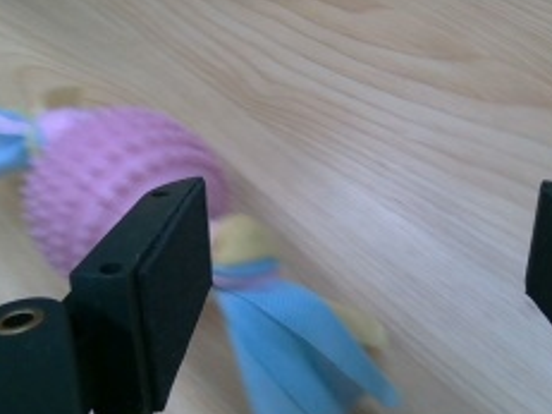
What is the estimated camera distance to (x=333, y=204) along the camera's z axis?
0.611 feet

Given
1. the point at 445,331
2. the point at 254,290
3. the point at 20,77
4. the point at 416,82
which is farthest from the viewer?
the point at 20,77

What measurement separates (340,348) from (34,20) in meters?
0.22

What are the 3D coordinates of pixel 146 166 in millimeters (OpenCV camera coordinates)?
(-35, -11, 147)

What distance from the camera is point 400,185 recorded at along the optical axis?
0.19m

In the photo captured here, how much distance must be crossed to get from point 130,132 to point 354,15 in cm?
13.0

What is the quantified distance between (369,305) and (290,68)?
109 mm

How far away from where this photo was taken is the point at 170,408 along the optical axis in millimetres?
160

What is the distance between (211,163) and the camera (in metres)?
0.16

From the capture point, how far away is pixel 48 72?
0.24m

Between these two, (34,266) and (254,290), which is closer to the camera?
(254,290)

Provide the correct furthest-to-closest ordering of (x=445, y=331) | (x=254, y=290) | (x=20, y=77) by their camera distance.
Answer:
(x=20, y=77) → (x=445, y=331) → (x=254, y=290)

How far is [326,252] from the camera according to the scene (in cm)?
17.7

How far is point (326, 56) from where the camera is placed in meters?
0.22

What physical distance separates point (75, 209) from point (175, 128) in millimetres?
37

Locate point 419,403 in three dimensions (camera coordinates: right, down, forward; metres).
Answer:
(0.042, 0.057, 0.149)

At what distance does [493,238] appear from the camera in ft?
0.56

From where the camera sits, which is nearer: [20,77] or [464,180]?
[464,180]

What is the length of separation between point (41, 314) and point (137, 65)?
18.2 cm

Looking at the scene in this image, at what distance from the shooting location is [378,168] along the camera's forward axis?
0.19 m

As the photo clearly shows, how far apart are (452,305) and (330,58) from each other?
0.383 ft

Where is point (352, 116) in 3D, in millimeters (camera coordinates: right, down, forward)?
(31, -36, 204)

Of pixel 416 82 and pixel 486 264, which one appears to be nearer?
pixel 486 264
